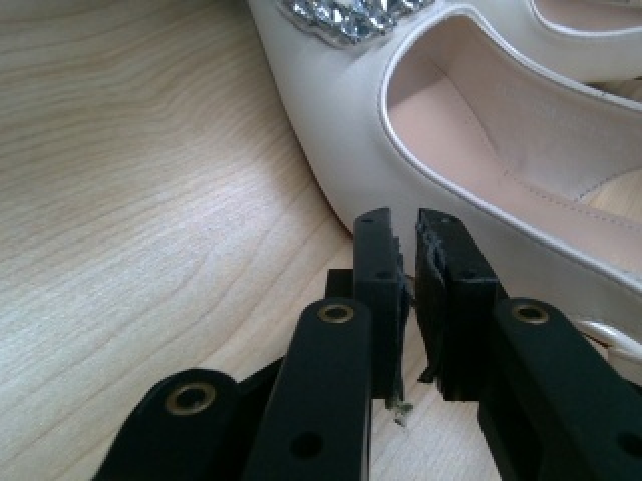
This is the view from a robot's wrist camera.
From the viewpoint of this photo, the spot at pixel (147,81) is 0.136 m away.
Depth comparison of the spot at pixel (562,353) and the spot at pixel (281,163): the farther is the spot at pixel (281,163).
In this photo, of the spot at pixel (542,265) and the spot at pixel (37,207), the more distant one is the spot at pixel (37,207).
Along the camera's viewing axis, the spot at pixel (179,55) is 0.142 m out.
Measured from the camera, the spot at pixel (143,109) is 0.132 m away.
